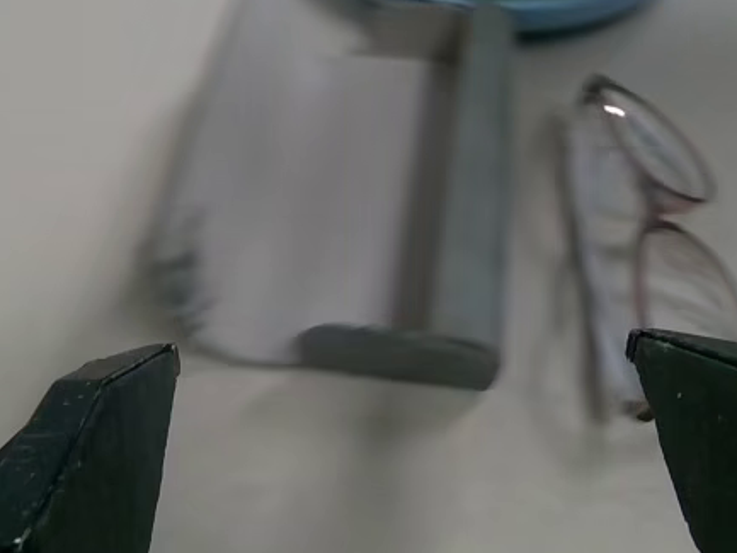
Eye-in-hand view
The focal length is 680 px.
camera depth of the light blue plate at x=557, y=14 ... 9 in.
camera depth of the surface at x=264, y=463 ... 6 in.
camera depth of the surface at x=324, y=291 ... 7 in.
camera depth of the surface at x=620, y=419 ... 6 in.
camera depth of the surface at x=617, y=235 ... 7 in.
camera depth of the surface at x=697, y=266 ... 7 in.
